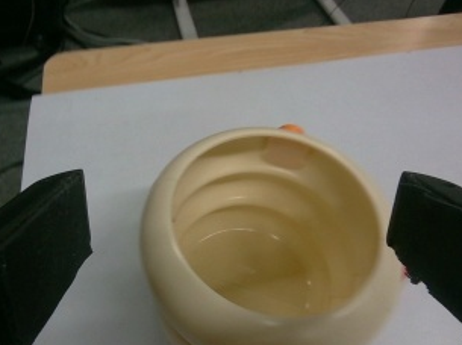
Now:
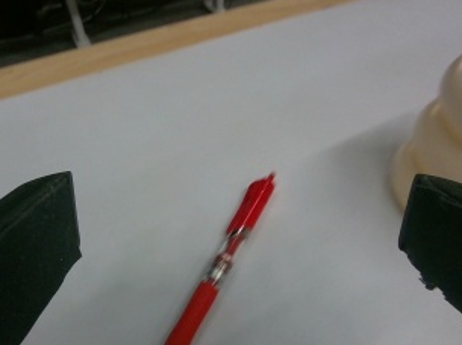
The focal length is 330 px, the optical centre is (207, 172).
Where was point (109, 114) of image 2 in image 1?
[248, 121]
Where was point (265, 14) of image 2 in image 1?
[411, 34]
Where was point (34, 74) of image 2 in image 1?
[170, 58]
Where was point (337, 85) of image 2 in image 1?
out of view
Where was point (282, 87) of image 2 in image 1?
[430, 130]
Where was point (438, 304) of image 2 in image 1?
out of view
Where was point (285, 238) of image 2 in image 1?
[423, 307]
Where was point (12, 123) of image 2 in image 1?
[155, 110]
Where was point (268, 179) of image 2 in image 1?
hidden
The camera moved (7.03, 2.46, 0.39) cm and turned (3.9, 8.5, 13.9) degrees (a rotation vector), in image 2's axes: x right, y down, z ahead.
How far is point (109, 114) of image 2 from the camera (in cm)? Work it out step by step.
Match in image 1: (248, 121)
Lens distortion: small
Without the rotation = (248, 121) rotated by (-3.9, -8.5, -13.9) degrees = (189, 141)
Disparity in x = 189 - 109 = 80 px
Pixels from centre = 189 - 207 = -18 px
Depth = (focal length * move right - pixels from centre * move ahead) / disparity = (330 * 7.03 - (-18) * 0.39) / 80 = (2319.9 - (-7.02)) / 80 = 2326.92 / 80 = 29.1 cm
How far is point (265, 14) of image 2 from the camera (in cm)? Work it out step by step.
Match in image 1: (411, 34)
Lens distortion: small
Without the rotation = (411, 34) rotated by (-3.9, -8.5, -13.9) degrees = (313, 33)
Disparity in x = 313 - 265 = 48 px
Pixels from centre = 313 - 207 = 106 px
Depth = (focal length * move right - pixels from centre * move ahead) / disparity = (330 * 7.03 - 106 * 0.39) / 48 = (2319.9 - 41.34) / 48 = 2278.56 / 48 = 47.5 cm
